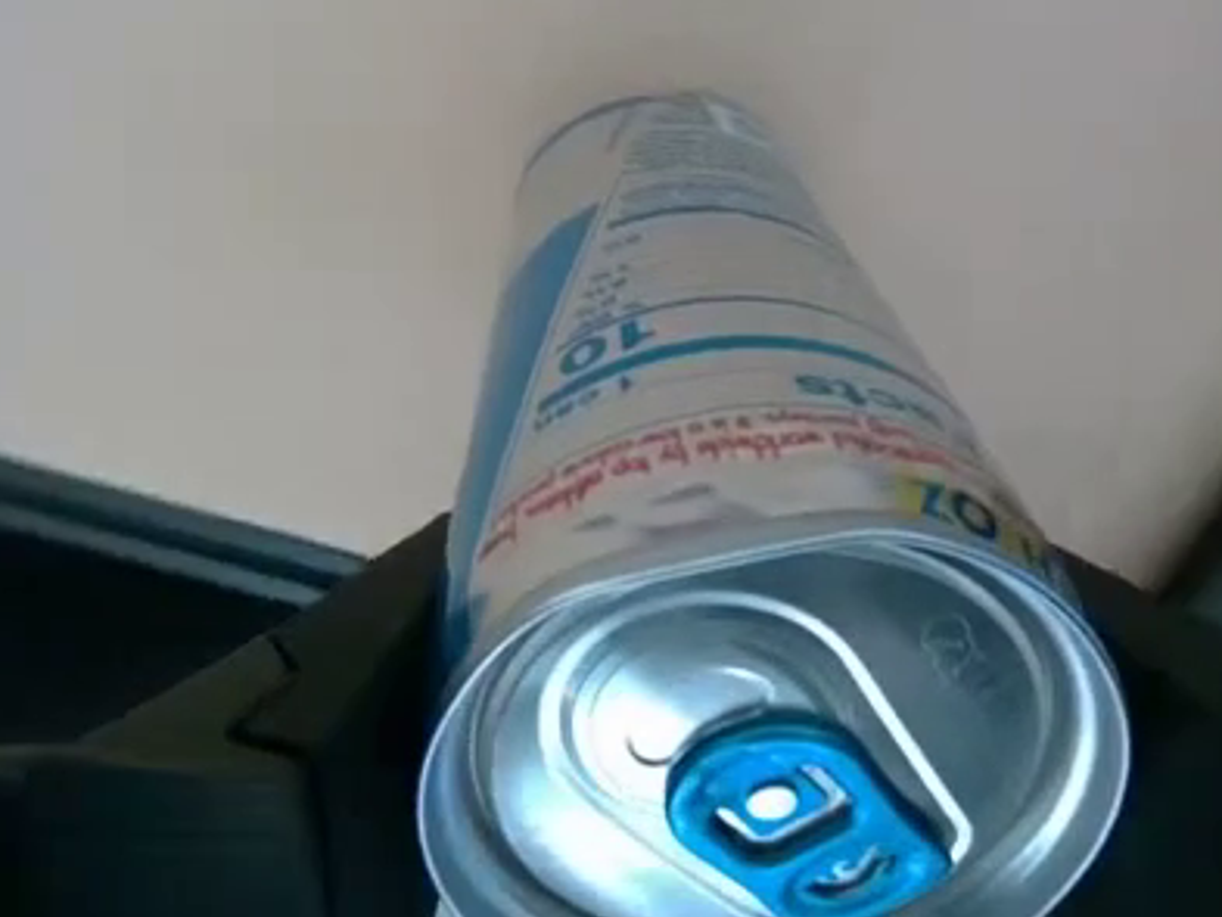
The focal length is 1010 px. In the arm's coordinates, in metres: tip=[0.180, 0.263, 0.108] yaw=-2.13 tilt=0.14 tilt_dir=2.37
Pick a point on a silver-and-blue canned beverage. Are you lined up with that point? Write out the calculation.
Silver-and-blue canned beverage: pixel (785, 728)
Where the gripper would land: (733, 558)
Gap right in the picture ≈ 0.000 m
Gap up in the picture ≈ 0.014 m, after correcting for the viewing angle (in raw pixels, the point is below the landing spot)
Picture right, in the arm's axes = (cos(yaw), sin(yaw)) = (cos(-2.13), sin(-2.13)) = (-0.531, -0.848)
Picture up, in the arm's axes = (-sin(yaw), cos(yaw)) = (0.848, -0.531)
Move = gap right × picture right + gap up × picture up = 0.000 × (-0.531, -0.848) + 0.014 × (0.848, -0.531) = (0.012, -0.007) m
Goal = tip + move = (0.180, 0.263) + (0.012, -0.007) = (0.192, 0.256) m
Distance to move = √(0.012² + (-0.007)²) = 0.014 m
Lined up (within 0.02 m)? 0.014 < 0.02, so yes
